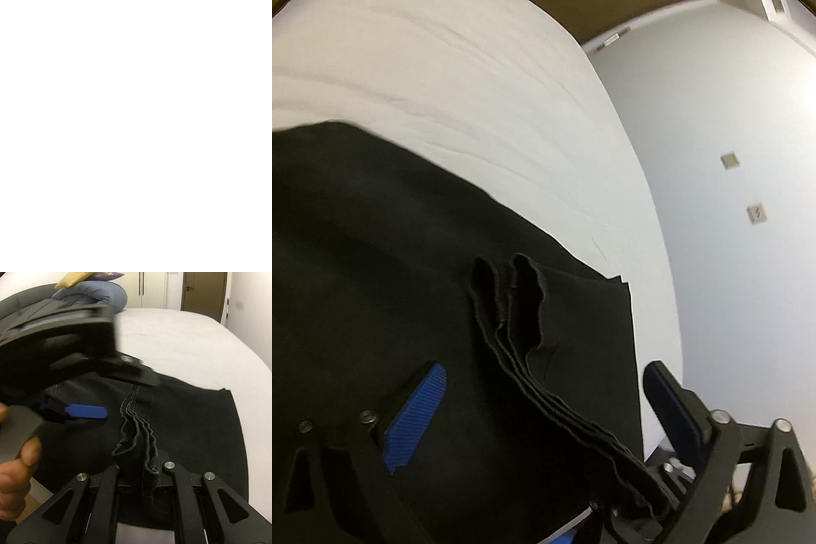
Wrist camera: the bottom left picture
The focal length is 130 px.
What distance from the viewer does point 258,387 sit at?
0.281m

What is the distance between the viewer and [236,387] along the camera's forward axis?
273 mm

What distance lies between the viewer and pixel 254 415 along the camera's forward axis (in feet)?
0.708

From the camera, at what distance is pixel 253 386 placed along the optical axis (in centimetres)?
28.4

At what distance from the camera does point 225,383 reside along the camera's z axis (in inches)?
11.14

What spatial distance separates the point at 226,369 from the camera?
0.328 m

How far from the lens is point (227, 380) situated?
0.291 m
